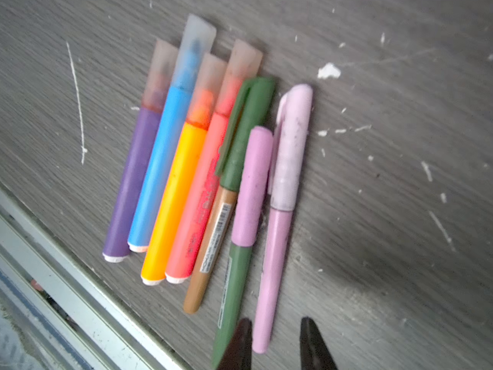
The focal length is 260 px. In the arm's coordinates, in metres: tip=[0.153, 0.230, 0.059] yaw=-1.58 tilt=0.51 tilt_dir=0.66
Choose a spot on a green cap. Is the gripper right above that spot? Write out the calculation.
Green cap: pixel (249, 130)
Going straight down, the gripper lands at: (313, 277)
Offset right in the picture: about -0.032 m
Offset up in the picture: about 0.073 m
Picture right, in the arm's axes = (cos(yaw), sin(yaw)) = (cos(-1.58), sin(-1.58)) = (-0.009, -1.000)
Picture up, in the arm's axes = (-sin(yaw), cos(yaw)) = (1.000, -0.009)
Move = offset right * picture right + offset up * picture up = -0.032 * (-0.009, -1.000) + 0.073 * (1.000, -0.009) = (0.073, 0.031) m
Goal = tip + move = (0.153, 0.230) + (0.073, 0.031) = (0.226, 0.261) m
Length of the move = sqrt(0.073^2 + 0.031^2) = 0.079 m
Lined up (within 0.02 m)? 0.079 >= 0.02, so no
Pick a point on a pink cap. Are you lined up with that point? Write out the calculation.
Pink cap: pixel (253, 186)
Going straight down, the gripper lands at: (313, 277)
Offset right in the picture: about -0.027 m
Offset up in the picture: about 0.047 m
Picture right, in the arm's axes = (cos(yaw), sin(yaw)) = (cos(-1.58), sin(-1.58)) = (-0.009, -1.000)
Picture up, in the arm's axes = (-sin(yaw), cos(yaw)) = (1.000, -0.009)
Move = offset right * picture right + offset up * picture up = -0.027 * (-0.009, -1.000) + 0.047 * (1.000, -0.009) = (0.047, 0.027) m
Goal = tip + move = (0.153, 0.230) + (0.047, 0.027) = (0.200, 0.257) m
Length of the move = sqrt(0.047^2 + 0.027^2) = 0.054 m
Lined up (within 0.02 m)? 0.054 >= 0.02, so no
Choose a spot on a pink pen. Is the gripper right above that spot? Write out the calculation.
Pink pen: pixel (277, 262)
Going straight down, the gripper lands at: (313, 277)
Offset right in the picture: about -0.017 m
Offset up in the picture: about 0.010 m
Picture right, in the arm's axes = (cos(yaw), sin(yaw)) = (cos(-1.58), sin(-1.58)) = (-0.009, -1.000)
Picture up, in the arm's axes = (-sin(yaw), cos(yaw)) = (1.000, -0.009)
Move = offset right * picture right + offset up * picture up = -0.017 * (-0.009, -1.000) + 0.010 * (1.000, -0.009) = (0.010, 0.017) m
Goal = tip + move = (0.153, 0.230) + (0.010, 0.017) = (0.163, 0.247) m
Length of the move = sqrt(0.010^2 + 0.017^2) = 0.01972 m
Lined up (within 0.02 m)? 0.01972 < 0.02, so yes
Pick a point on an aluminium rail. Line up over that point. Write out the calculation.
Aluminium rail: pixel (57, 270)
Going straight down, the gripper lands at: (313, 277)
Offset right in the picture: about -0.204 m
Offset up in the picture: about -0.023 m (as if seen from straight overhead; perspective puts the point's pixel above the landing spot)
Picture right, in the arm's axes = (cos(yaw), sin(yaw)) = (cos(-1.58), sin(-1.58)) = (-0.009, -1.000)
Picture up, in the arm's axes = (-sin(yaw), cos(yaw)) = (1.000, -0.009)
Move = offset right * picture right + offset up * picture up = -0.204 * (-0.009, -1.000) + (-0.023) * (1.000, -0.009) = (-0.021, 0.204) m
Goal = tip + move = (0.153, 0.230) + (-0.021, 0.204) = (0.132, 0.434) m
Length of the move = sqrt((-0.021)^2 + 0.204^2) = 0.205 m
Lined up before the move (within 0.02 m)? 0.205 >= 0.02, so no
